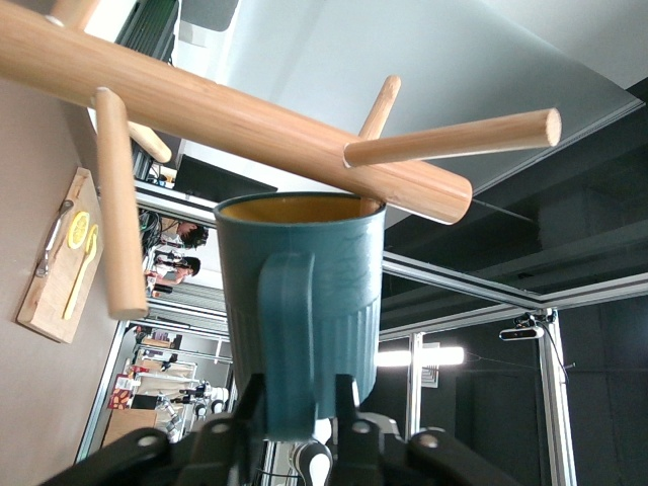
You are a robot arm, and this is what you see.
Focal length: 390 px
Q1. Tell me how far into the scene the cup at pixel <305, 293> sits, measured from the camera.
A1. approximately 12.5 cm

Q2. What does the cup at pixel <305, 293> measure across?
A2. approximately 6.0 cm

